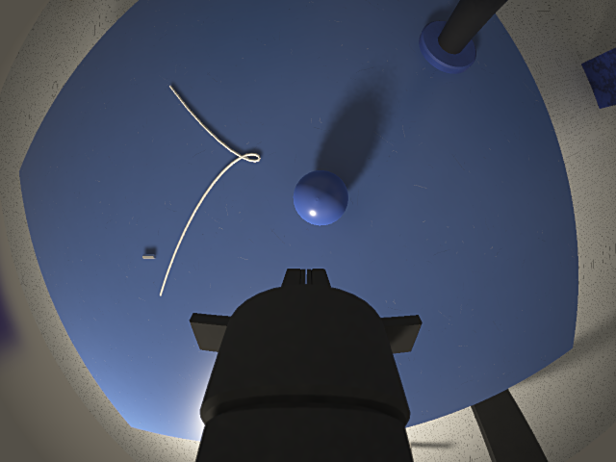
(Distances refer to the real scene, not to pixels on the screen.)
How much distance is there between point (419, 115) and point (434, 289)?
10.08 inches

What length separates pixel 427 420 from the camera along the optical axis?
1.305ft

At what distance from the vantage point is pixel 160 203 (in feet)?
1.334

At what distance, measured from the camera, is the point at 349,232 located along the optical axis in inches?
14.08

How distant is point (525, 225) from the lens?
0.304 m

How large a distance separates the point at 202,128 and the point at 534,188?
0.548 m

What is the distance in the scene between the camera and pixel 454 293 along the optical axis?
0.345 m

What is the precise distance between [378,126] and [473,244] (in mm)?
223

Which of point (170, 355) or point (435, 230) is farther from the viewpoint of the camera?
point (170, 355)

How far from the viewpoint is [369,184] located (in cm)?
34.1

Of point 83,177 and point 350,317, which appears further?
point 83,177

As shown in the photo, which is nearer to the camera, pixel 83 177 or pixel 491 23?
pixel 491 23

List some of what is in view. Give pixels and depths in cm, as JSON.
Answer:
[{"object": "ball", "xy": [320, 197], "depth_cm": 28.6}]

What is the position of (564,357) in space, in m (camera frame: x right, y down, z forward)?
(1.738, 0.858, 0.936)

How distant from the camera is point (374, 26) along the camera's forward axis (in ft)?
0.956

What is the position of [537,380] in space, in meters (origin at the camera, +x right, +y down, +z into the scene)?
(1.543, 1.006, 0.998)

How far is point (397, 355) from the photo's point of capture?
0.380 m

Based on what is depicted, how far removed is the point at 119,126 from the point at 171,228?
259mm
